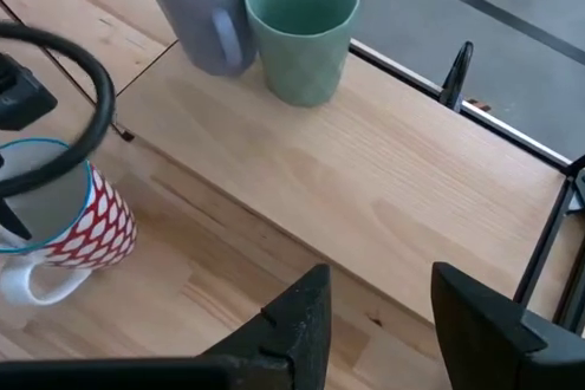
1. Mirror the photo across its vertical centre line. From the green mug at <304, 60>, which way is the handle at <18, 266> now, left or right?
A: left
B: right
B
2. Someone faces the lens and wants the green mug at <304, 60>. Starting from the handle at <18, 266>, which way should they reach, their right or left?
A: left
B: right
A
